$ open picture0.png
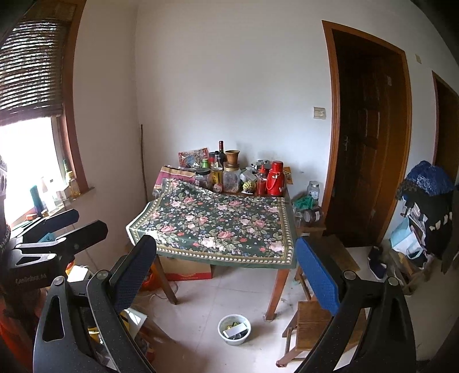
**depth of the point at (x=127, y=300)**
6.8 centimeters or so.

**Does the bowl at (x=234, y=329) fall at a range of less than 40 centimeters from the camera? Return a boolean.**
False

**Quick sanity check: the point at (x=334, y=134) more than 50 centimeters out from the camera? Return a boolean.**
True

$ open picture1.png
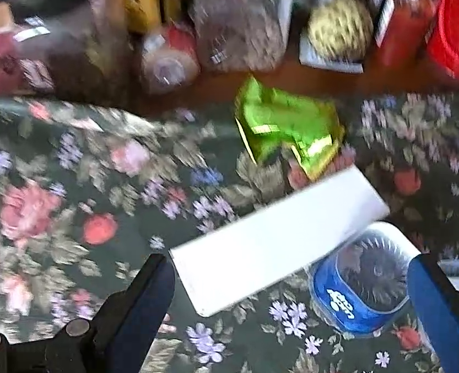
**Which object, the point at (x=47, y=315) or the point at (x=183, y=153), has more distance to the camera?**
It's the point at (x=183, y=153).

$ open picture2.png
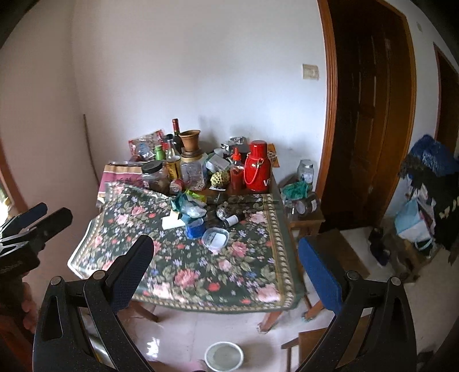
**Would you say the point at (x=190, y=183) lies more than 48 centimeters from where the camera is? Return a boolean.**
True

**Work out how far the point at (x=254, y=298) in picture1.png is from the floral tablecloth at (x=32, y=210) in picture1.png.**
~20.2 centimeters

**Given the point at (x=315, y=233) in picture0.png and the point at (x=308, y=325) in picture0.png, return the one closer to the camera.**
Closer: the point at (x=308, y=325) in picture0.png

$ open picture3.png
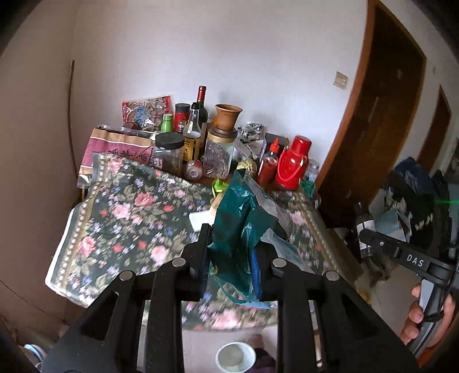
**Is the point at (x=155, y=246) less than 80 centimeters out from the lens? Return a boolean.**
True

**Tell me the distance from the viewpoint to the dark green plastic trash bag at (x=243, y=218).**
Somewhere near 10.3 centimeters.

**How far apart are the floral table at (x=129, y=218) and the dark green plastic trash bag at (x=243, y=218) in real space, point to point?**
That's roughly 41.1 centimeters.

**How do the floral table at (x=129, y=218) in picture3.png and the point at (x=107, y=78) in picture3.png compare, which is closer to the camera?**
That would be the floral table at (x=129, y=218) in picture3.png.

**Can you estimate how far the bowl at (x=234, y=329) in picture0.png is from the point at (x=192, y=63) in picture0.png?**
About 178.0 centimeters.

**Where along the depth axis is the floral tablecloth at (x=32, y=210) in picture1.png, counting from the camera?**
About 26.3 centimeters.

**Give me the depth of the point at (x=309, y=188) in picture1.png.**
Around 24.8 centimeters.

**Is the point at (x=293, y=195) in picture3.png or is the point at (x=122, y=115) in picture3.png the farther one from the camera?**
The point at (x=122, y=115) in picture3.png is more distant.

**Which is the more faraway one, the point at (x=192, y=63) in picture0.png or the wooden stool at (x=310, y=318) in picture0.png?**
Probably the point at (x=192, y=63) in picture0.png.

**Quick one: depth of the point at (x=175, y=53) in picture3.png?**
It's 58.1 centimeters away.

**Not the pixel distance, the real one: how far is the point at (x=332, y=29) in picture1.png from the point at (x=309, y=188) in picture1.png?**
The distance is about 17.7 centimeters.

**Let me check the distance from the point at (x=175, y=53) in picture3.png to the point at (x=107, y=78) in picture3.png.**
Close to 35.5 centimeters.

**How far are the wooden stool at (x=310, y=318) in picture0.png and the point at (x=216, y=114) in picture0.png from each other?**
Roughly 135.2 centimeters in a straight line.

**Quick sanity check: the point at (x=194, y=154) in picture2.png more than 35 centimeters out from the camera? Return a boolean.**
True

